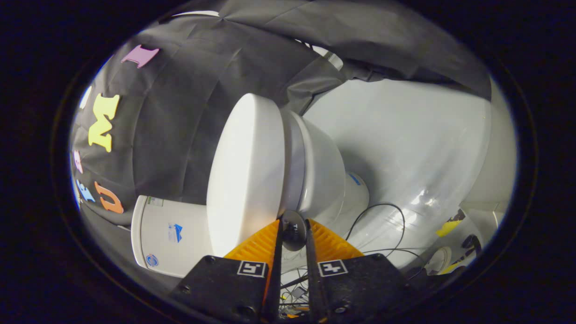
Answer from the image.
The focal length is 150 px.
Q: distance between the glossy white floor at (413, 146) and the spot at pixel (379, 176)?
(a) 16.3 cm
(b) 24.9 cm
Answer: a
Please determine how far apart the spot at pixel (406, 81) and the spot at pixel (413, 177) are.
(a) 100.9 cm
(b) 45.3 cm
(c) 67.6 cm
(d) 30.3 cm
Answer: b
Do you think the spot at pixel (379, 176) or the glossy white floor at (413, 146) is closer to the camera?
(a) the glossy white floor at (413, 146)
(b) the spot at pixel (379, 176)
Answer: a
